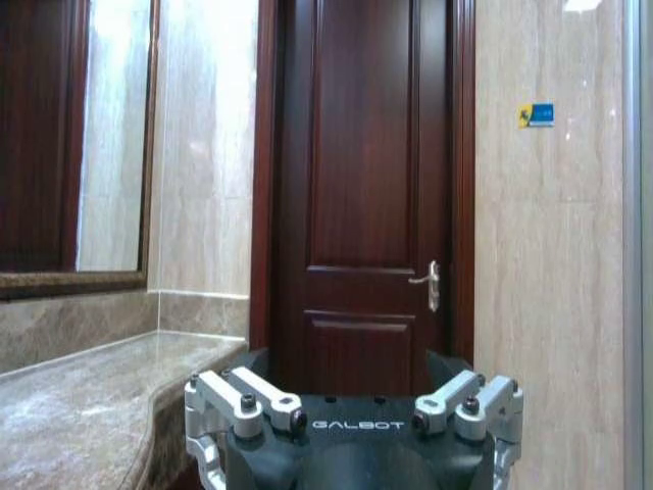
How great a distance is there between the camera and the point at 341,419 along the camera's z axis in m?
0.136

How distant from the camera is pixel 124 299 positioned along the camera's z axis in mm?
1077

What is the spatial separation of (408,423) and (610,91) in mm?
1475

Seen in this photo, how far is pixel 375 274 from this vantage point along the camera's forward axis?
1.300 metres

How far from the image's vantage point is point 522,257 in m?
1.161

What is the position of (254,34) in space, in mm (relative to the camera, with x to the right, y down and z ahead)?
(-310, -624, 1301)

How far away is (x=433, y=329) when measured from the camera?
126.7 cm

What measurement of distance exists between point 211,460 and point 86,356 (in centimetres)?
92.9

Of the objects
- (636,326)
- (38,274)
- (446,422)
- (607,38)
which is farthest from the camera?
(607,38)

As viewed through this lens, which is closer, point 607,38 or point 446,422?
point 446,422

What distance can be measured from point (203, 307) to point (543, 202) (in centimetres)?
125.7

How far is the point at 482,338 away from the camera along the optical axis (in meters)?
1.159

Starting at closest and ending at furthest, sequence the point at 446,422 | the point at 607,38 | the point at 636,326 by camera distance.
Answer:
the point at 446,422, the point at 636,326, the point at 607,38

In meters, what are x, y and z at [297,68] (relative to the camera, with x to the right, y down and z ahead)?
(-0.150, -0.552, 1.378)

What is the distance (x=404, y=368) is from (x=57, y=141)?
3.957ft

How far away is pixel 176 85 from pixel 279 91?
0.417 metres

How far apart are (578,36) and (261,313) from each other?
4.468 ft

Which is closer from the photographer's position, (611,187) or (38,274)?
(38,274)

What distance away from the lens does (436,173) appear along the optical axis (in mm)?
1299

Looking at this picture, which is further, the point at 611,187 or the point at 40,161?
the point at 611,187

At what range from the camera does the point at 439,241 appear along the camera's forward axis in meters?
1.283

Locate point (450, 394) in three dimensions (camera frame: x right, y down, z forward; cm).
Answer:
(5.0, 4.7, 14.1)

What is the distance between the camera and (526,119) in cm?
119.1
